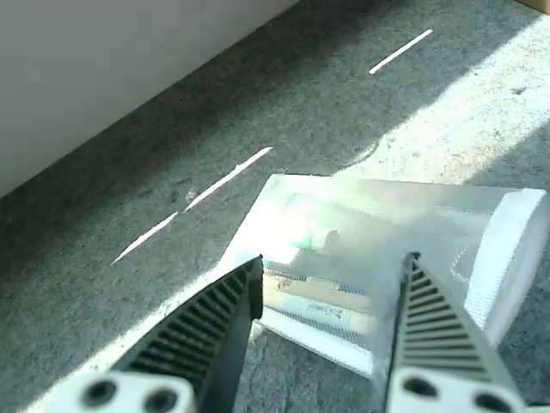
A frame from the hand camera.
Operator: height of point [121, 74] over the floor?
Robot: 4.7 cm.
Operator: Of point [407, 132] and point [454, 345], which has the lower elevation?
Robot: Point [407, 132].
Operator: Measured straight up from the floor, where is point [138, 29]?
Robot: 7.8 cm.
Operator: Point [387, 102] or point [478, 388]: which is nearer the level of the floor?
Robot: Point [387, 102].
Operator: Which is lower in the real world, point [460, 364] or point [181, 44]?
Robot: Point [181, 44].
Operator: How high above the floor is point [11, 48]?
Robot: 12.7 cm.
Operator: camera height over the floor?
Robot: 31.1 cm.
